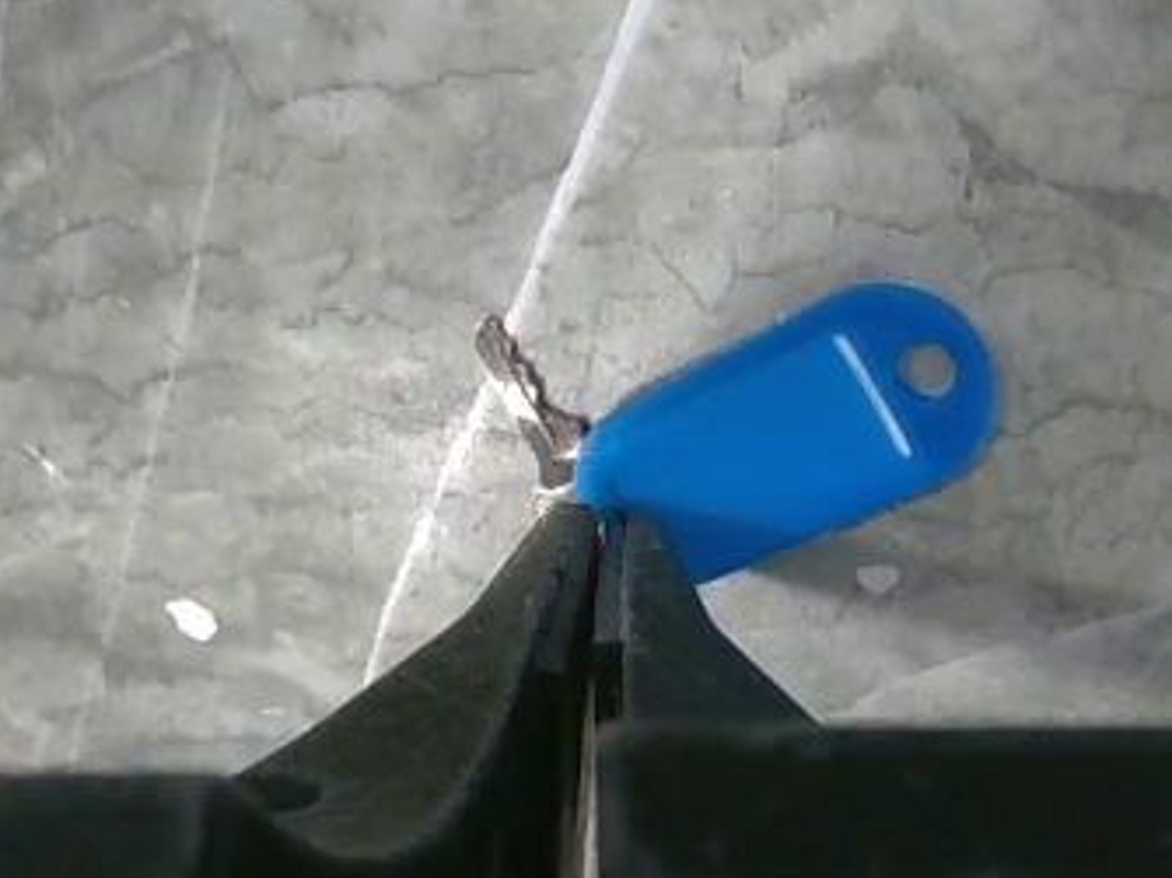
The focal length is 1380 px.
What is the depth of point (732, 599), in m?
0.156
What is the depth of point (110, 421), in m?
0.183
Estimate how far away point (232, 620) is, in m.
0.187
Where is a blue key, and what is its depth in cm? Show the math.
Position in the image: (855, 407)
Edges: (742, 343), (836, 531)
Apparent span = √((836 − 742)² + (531 − 343)²) = 210 px
Physical span ≈ 2.1 cm
Depth = focal length × physical span / apparent span = 1380 × 2.1 / 210 = 13.8 cm
